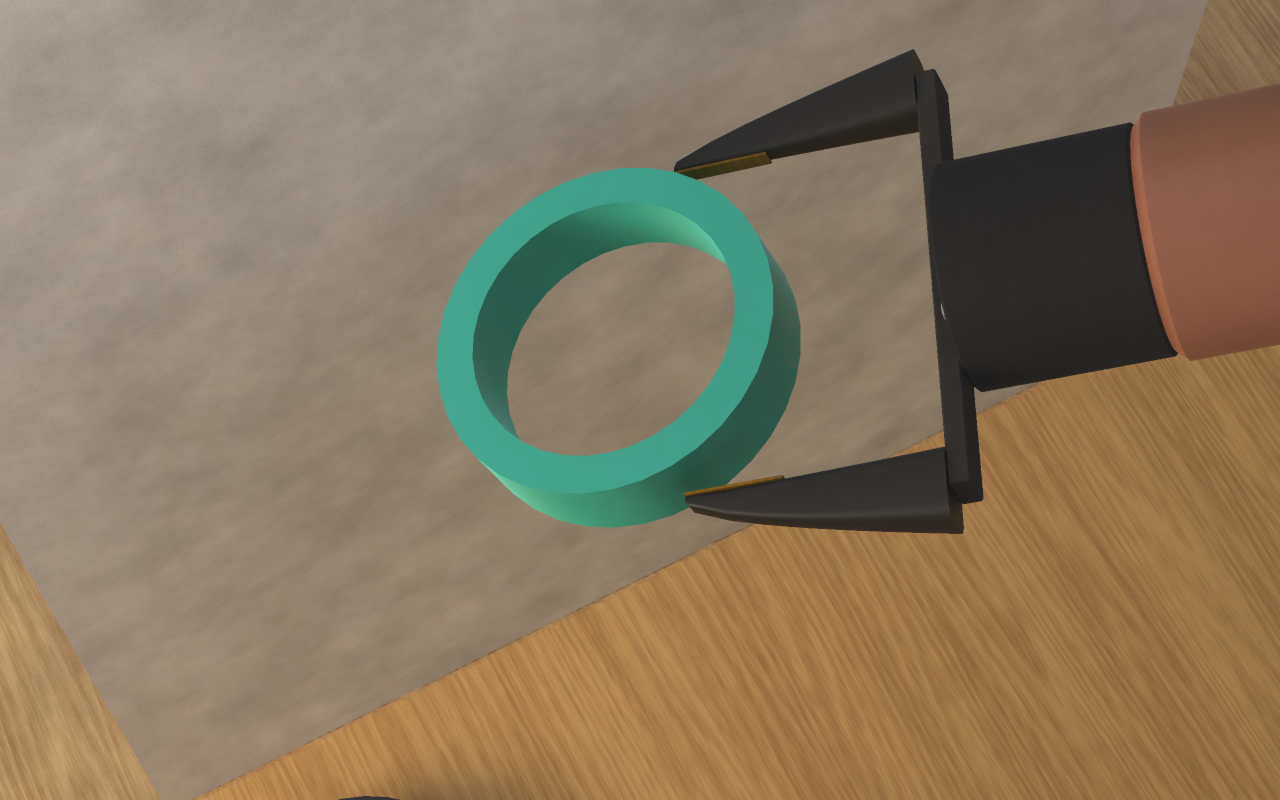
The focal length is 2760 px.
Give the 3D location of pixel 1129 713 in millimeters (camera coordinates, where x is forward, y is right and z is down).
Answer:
(1046, 186, 119)

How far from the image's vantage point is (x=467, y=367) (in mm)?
753

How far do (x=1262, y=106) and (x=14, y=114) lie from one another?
50.6 cm

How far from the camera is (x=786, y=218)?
4.642ft

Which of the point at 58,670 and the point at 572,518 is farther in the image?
the point at 58,670

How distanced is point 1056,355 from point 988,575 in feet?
1.246

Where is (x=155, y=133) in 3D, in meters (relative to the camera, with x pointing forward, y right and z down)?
(1.065, -0.187, -0.103)

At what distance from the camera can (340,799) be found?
3.310 ft

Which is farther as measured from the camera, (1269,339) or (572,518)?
(572,518)

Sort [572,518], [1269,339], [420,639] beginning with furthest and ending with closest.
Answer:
[420,639] > [572,518] > [1269,339]

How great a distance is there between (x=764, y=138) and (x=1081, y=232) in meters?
0.112

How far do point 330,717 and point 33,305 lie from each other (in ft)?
2.073

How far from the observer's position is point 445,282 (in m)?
1.290

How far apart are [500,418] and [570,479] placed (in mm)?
39

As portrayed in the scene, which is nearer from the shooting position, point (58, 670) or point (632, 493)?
point (632, 493)

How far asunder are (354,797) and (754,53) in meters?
0.415

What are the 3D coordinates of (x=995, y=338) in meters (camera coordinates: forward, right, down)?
(0.697, 0.090, -0.016)

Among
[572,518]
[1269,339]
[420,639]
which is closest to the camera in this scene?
[1269,339]

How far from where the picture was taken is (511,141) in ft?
3.959

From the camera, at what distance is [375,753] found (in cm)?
104.1

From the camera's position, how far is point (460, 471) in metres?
1.486

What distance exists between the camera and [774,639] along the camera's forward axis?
1059mm

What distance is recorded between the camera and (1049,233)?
68.6 cm
